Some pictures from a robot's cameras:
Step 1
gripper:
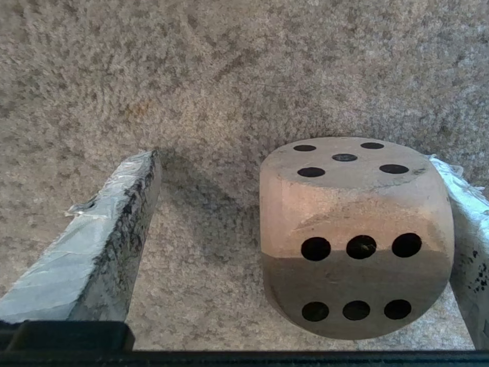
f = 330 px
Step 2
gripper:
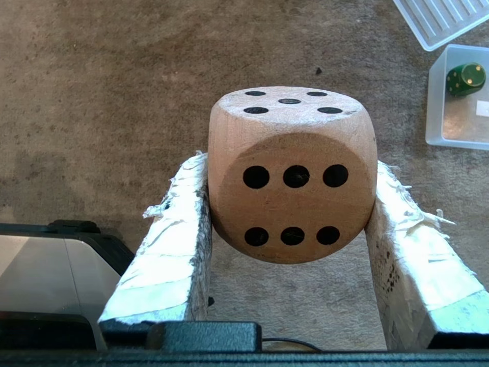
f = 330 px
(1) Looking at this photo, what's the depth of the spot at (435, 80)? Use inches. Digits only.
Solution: 24.5
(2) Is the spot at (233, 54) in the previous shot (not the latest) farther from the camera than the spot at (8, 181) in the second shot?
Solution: nope
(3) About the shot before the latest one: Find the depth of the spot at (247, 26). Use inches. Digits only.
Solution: 4.7
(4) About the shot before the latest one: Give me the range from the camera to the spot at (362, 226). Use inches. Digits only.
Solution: 3.1
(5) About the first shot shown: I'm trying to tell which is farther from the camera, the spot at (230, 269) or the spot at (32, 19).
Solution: spot at (230, 269)
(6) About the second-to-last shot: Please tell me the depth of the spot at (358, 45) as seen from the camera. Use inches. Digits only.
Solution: 4.6
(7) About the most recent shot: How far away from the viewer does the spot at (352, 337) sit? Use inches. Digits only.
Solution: 24.7
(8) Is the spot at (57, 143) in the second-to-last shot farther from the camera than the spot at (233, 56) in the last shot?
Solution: nope
